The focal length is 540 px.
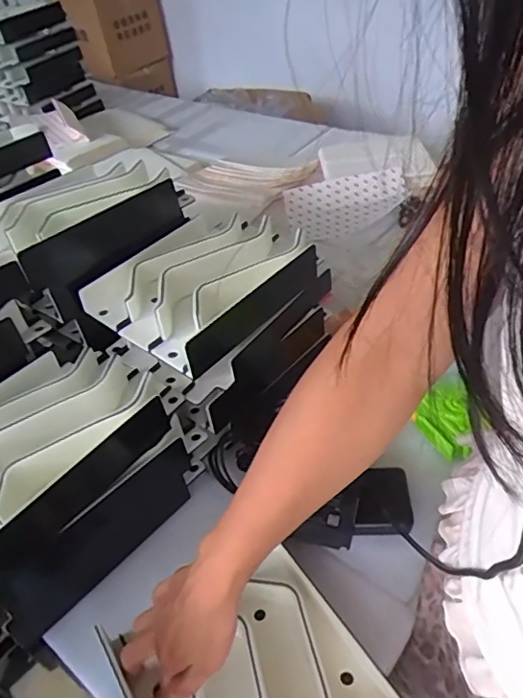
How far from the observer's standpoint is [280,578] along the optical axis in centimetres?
50.9

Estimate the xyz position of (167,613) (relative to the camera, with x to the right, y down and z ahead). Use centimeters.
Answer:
(-7.5, 21.2, 42.9)

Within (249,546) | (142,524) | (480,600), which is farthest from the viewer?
(142,524)

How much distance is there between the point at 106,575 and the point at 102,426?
0.169 metres

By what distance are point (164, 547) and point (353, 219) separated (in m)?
0.715

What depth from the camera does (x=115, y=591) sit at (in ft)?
1.790

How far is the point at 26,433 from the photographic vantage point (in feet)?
1.748

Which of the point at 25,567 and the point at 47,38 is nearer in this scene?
the point at 25,567

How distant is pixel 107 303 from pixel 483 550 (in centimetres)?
47.4

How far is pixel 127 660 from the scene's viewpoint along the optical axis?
0.448 m

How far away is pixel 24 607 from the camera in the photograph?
520 millimetres

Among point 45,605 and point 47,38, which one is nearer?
point 45,605

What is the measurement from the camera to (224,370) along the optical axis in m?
0.607

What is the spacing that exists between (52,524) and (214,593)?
0.219 m

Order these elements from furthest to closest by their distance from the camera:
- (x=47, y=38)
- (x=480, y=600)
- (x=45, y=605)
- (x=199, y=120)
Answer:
1. (x=199, y=120)
2. (x=47, y=38)
3. (x=45, y=605)
4. (x=480, y=600)

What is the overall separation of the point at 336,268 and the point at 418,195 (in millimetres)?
273

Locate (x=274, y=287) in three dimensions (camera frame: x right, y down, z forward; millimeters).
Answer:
(15, -69, 605)

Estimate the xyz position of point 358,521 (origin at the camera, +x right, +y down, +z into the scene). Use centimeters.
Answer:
(10.0, 17.8, 55.2)

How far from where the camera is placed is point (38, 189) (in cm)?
71.4

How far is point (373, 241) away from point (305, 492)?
71.1cm

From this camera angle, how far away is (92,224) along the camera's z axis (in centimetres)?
61.6

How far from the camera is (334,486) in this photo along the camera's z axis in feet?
1.256
